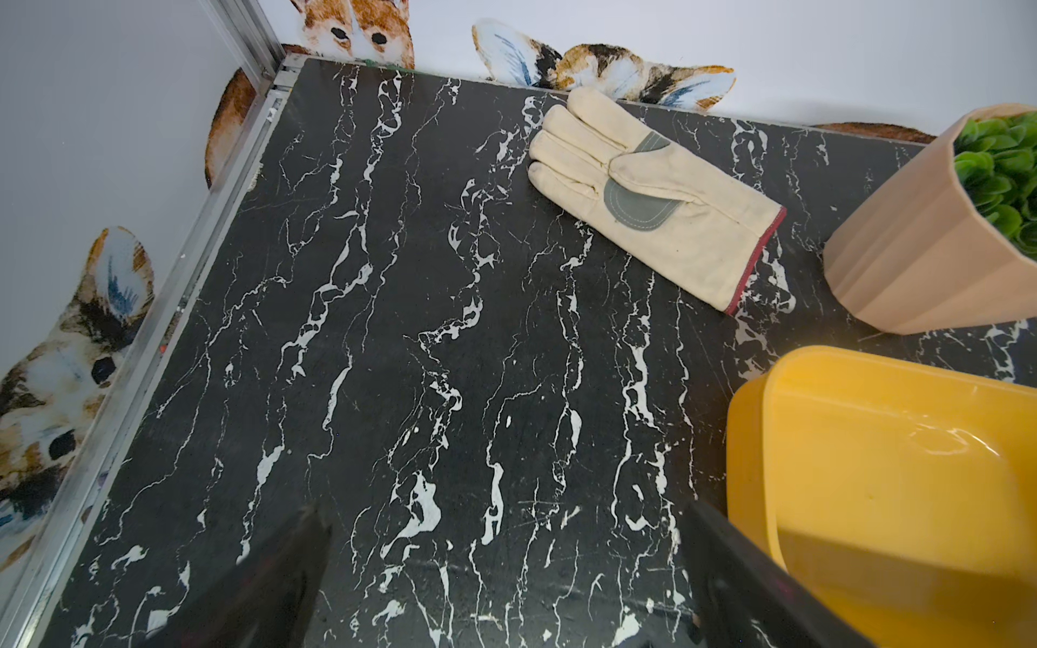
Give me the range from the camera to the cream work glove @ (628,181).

Around 34.9cm.

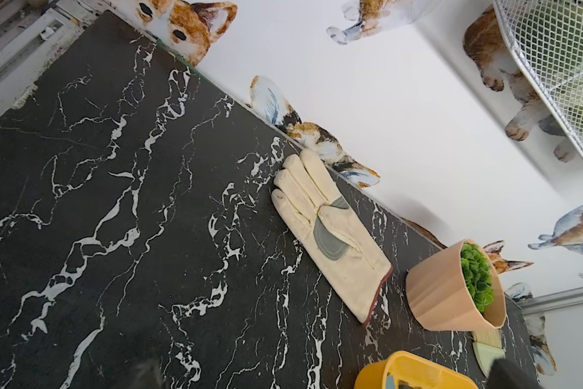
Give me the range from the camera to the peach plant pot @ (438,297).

Around 52.4cm.

